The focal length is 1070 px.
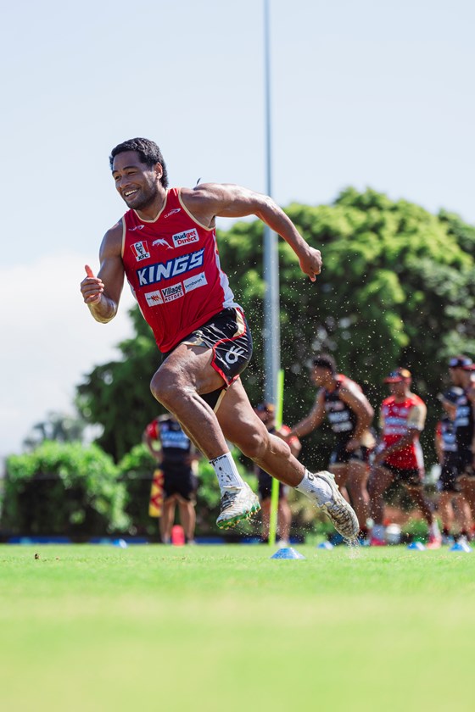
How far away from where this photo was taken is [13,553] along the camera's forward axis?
9195mm

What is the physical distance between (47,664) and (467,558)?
466 cm

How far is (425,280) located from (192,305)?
27.1 meters

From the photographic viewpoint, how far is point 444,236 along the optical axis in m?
35.6

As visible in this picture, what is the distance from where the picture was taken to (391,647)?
2844 millimetres

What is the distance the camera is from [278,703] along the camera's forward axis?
2139 millimetres

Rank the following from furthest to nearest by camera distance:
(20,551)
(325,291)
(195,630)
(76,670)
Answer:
(325,291)
(20,551)
(195,630)
(76,670)

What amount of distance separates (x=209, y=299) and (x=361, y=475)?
6.65m

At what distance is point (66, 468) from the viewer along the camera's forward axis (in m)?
22.3

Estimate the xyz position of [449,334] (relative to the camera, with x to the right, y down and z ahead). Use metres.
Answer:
(6.31, -0.65, 32.06)

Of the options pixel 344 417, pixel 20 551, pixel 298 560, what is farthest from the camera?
pixel 344 417

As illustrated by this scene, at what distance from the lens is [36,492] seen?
22422 millimetres

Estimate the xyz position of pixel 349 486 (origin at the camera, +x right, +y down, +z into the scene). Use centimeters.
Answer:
(134, 157, 1289)

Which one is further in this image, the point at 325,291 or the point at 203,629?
the point at 325,291

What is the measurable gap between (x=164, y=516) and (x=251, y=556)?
804cm

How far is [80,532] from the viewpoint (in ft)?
71.9

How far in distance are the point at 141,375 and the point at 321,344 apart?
623 centimetres

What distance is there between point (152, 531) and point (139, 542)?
709 millimetres

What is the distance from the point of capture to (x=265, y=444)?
6.60 m

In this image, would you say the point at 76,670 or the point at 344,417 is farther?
the point at 344,417

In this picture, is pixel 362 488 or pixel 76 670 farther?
pixel 362 488

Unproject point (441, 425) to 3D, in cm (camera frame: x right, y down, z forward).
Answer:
(285, 96, 1500)

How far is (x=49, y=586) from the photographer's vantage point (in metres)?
4.49
